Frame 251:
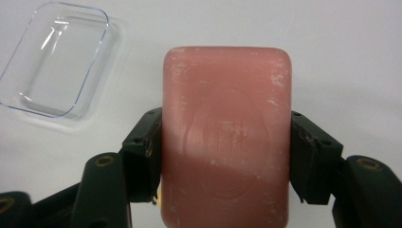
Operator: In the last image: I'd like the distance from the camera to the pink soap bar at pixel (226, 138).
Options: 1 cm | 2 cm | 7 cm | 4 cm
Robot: 7 cm
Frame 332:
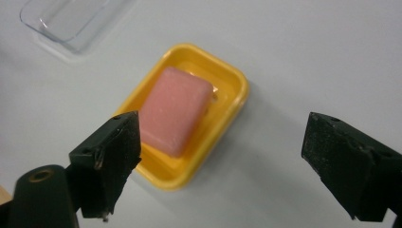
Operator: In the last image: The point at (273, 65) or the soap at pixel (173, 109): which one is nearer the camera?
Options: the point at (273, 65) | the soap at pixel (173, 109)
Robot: the soap at pixel (173, 109)
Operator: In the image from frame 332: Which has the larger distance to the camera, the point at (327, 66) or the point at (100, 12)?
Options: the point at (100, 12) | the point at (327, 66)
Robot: the point at (100, 12)
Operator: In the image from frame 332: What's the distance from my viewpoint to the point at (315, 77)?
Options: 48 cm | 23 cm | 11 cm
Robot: 23 cm
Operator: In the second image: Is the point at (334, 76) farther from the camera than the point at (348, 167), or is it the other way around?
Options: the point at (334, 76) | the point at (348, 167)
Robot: the point at (334, 76)
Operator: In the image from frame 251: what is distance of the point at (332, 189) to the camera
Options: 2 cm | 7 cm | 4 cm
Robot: 7 cm
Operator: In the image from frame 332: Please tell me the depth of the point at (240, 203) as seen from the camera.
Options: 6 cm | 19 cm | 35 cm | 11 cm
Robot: 19 cm
